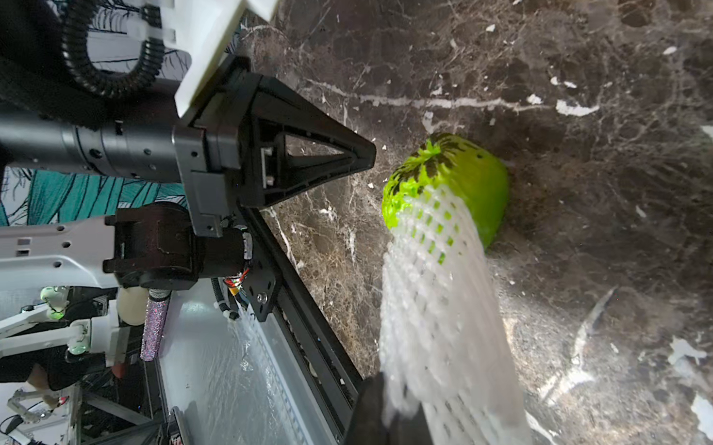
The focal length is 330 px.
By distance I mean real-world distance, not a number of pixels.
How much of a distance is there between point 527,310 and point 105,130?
0.246 meters

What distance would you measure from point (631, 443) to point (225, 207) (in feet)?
0.738

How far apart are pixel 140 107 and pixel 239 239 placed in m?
0.284

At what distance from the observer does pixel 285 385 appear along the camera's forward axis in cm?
38.2

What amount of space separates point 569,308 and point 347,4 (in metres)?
0.322

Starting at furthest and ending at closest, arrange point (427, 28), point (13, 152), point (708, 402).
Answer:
point (427, 28) → point (13, 152) → point (708, 402)

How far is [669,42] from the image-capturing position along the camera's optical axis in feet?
0.447

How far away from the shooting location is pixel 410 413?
3.01 inches

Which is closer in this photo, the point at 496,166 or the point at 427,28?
the point at 496,166

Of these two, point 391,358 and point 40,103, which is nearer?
point 391,358

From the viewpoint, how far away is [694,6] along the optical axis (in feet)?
0.426

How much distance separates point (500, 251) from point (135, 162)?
0.704 ft

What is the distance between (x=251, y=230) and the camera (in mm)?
458

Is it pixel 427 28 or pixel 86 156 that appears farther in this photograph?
pixel 427 28

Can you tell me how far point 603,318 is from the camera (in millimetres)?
155

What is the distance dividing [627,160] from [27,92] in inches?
10.73

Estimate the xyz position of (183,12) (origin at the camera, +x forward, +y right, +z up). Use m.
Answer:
(0.156, -0.081, 0.092)

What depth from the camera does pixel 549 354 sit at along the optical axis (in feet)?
0.572

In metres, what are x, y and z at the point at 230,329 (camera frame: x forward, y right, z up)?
(0.503, -0.182, -0.146)

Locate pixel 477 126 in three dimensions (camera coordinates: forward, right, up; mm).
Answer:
(211, 82, 60)

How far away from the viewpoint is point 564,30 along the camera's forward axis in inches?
6.72

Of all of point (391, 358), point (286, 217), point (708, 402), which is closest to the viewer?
point (391, 358)

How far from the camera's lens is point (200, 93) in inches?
6.95
